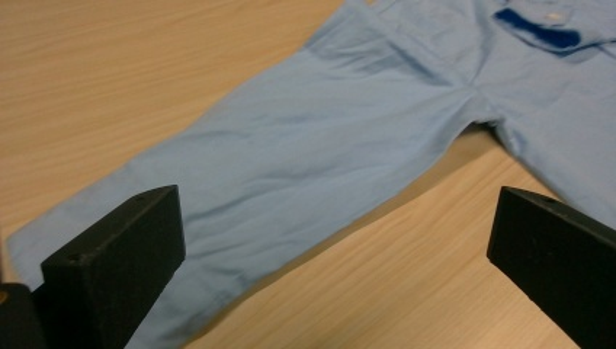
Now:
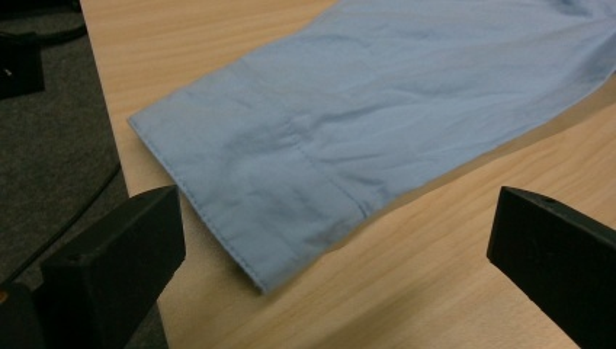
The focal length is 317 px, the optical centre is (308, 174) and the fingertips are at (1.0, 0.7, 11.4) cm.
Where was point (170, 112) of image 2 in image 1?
[45, 230]
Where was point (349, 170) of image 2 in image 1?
[212, 263]
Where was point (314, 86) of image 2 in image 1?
[189, 185]
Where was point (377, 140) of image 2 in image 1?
[242, 229]
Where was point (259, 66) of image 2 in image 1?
[142, 170]
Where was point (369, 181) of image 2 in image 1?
[230, 270]
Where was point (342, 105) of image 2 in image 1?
[211, 201]
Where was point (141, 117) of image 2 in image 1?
[17, 238]
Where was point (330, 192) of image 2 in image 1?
[190, 287]
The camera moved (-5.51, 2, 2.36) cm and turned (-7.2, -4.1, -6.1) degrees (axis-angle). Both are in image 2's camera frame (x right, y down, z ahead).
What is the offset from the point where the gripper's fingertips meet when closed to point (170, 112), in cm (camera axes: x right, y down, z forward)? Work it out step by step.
Match in image 1: (45, 230)
Lens distortion: small
With the camera's turn undone = (45, 230) rotated by (7.2, 4.1, 6.1) degrees = (81, 163)
Shift in x = 81 - 170 = -89 px
Pixels from centre = 81 - 308 = -227 px
Depth = (focal length × move right - pixels from centre × move ahead) / shift = (317 × (-5.51) - (-227) × 2.36) / (-89) = (-1746.67 - (-535.72)) / (-89) = -1210.95 / (-89) = 13.6 cm
Right of the camera = (x - centre x) × depth / focal length = (170 - 308) × 13.6 / 317 = -5.9 cm
Down from the camera = (y - centre y) × depth / focal length = (112 - 174) × 13.6 / 317 = -2.7 cm
From the fingertips = (right, down, depth) - fingertips = (-5.9, -2.7, 13.6) - (1.0, 0.7, 11.4) = (-6.9, -3.4, 2.2) cm
Between the fingers? no
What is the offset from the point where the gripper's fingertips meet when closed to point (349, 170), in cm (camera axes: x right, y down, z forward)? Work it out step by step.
Match in image 1: (212, 263)
Lens distortion: small
With the camera's turn undone = (212, 263) rotated by (7.2, 4.1, 6.1) degrees = (232, 211)
Shift in x = 232 - 349 = -117 px
Pixels from centre = 232 - 308 = -76 px
Depth = (focal length × move right - pixels from centre × move ahead) / shift = (317 × (-5.51) - (-76) × 2.36) / (-117) = (-1746.67 - (-179.36)) / (-117) = -1567.31 / (-117) = 13.4 cm
Right of the camera = (x - centre x) × depth / focal length = (349 - 308) × 13.4 / 317 = 1.7 cm
Down from the camera = (y - centre y) × depth / focal length = (170 - 174) × 13.4 / 317 = -0.2 cm
From the fingertips = (right, down, depth) - fingertips = (1.7, -0.2, 13.4) - (1.0, 0.7, 11.4) = (0.7, -0.9, 2.0) cm
Between the fingers? no
